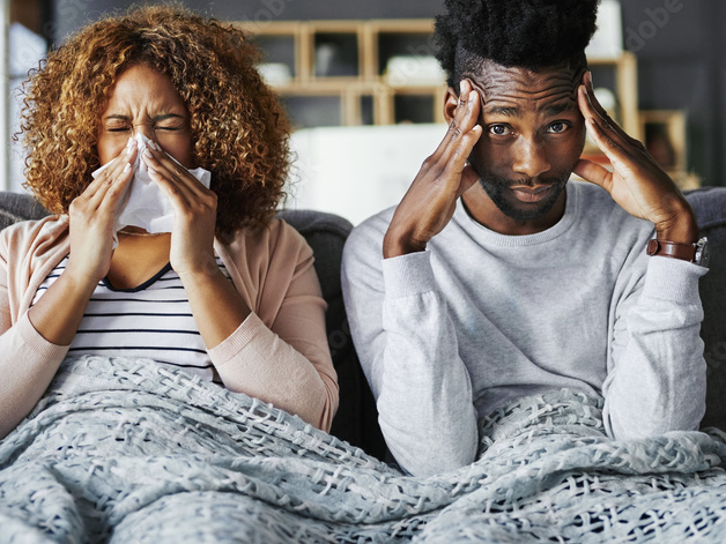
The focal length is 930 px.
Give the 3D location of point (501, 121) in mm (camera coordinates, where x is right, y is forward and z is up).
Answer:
(195, 1310, 213)

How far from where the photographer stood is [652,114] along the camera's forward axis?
6.25 meters

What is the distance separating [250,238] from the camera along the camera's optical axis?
59.5 inches

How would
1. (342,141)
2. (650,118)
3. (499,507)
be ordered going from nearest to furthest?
(499,507)
(342,141)
(650,118)

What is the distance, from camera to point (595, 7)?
4.46ft

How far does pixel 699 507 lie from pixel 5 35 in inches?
214

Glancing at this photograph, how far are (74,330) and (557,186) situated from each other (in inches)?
28.0

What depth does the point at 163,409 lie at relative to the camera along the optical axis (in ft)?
4.10

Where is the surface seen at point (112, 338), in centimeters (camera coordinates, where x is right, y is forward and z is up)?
(-36, 136, -10)

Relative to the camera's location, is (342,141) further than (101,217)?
Yes

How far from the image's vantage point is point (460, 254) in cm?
143

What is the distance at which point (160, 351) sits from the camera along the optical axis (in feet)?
4.45

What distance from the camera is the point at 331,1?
20.6 ft

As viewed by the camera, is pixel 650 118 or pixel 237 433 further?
pixel 650 118

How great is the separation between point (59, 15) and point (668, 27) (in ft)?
13.5

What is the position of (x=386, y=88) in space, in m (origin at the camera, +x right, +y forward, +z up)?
(0.16, 6.07, 1.21)

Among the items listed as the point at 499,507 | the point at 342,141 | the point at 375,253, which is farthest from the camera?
the point at 342,141

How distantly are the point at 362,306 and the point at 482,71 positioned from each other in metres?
0.40

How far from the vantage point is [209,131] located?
1432 mm

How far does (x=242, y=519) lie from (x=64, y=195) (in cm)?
72

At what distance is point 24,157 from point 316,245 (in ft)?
1.70

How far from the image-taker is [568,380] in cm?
140
